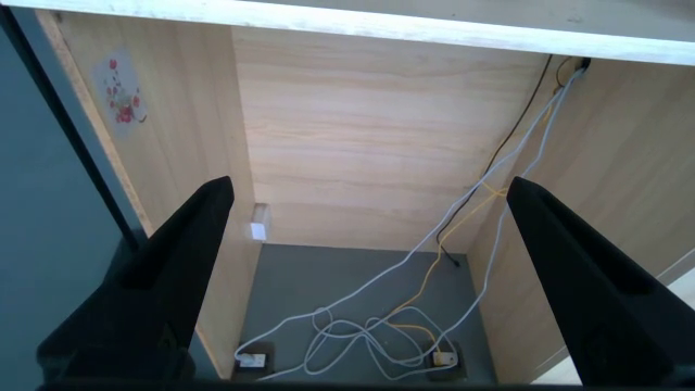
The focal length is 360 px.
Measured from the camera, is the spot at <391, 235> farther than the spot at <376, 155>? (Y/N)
Y.
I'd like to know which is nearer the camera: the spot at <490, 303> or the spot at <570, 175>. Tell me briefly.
The spot at <570, 175> is closest.
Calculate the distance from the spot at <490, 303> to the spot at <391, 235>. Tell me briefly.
Looks like 35.0 cm.
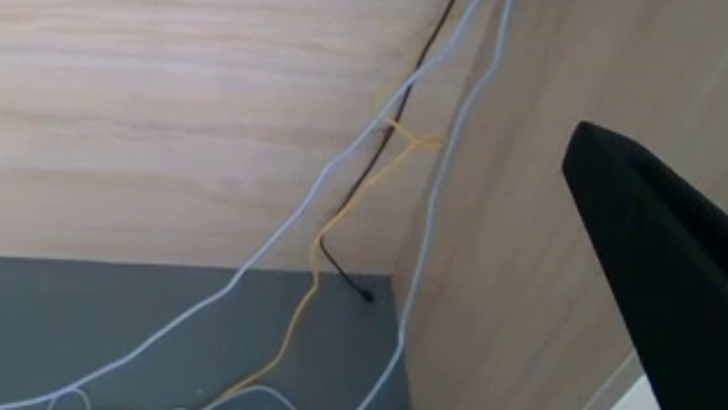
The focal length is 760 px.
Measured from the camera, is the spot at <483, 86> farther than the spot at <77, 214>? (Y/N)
N.
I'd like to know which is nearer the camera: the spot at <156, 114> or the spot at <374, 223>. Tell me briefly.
The spot at <156, 114> is closest.
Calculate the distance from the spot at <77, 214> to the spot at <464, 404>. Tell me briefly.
Looks like 58.9 cm.
